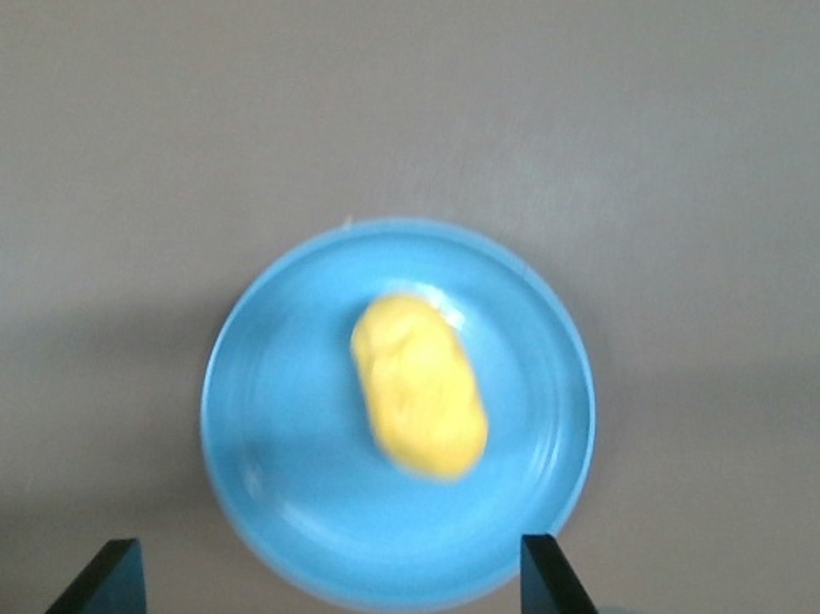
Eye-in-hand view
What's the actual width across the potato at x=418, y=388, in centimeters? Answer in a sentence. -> The breadth of the potato at x=418, y=388 is about 5.3 cm.
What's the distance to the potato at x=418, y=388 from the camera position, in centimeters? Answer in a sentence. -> The potato at x=418, y=388 appears at a camera distance of 29.8 cm.
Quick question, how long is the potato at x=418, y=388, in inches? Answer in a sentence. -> The estimated length of the potato at x=418, y=388 is 3.5 in.
